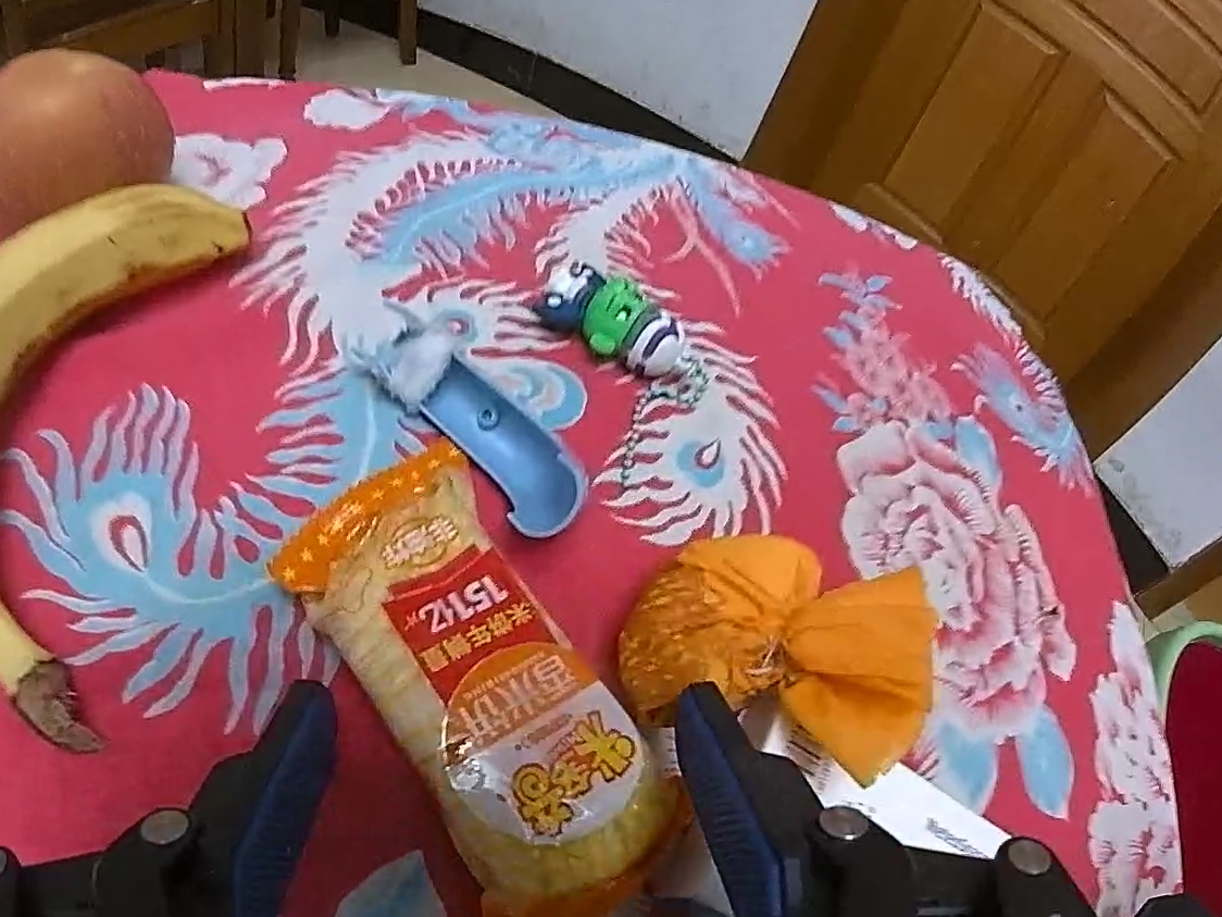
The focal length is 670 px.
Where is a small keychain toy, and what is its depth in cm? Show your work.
Position in the image: (619, 324)
Opposite edges: (550, 278), (686, 367)
Apparent span = √((686 - 550)² + (367 - 278)²) = 163 px
Real span ≈ 4.8 cm
Depth = focal length × real span / apparent span = 670 × 4.8 / 163 = 19.7 cm
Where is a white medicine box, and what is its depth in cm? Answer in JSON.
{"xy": [901, 803], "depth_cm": 11.9}
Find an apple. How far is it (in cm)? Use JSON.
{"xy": [70, 128], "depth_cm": 13.9}
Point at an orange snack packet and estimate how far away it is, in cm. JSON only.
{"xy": [477, 661], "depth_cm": 11.6}
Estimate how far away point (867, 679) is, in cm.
11.3
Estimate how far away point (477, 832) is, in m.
0.10
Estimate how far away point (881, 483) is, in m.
0.20
